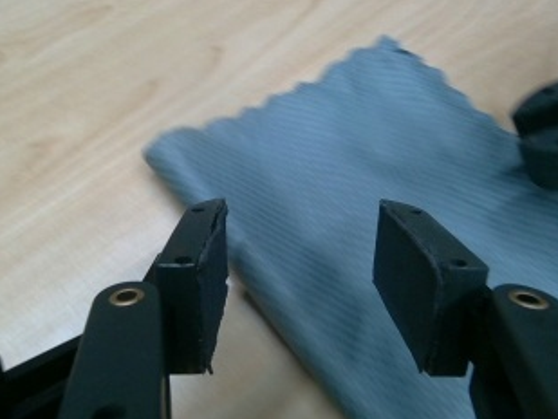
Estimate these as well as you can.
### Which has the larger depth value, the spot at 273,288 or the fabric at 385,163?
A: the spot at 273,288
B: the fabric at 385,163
B

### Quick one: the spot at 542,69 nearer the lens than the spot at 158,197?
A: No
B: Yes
A

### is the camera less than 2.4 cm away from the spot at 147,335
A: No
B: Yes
A

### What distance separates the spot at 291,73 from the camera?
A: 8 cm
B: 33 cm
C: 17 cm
C

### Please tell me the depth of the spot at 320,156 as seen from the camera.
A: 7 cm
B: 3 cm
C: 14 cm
C

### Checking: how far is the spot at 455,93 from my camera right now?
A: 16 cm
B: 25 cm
A

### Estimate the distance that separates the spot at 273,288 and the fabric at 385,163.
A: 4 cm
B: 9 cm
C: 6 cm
C

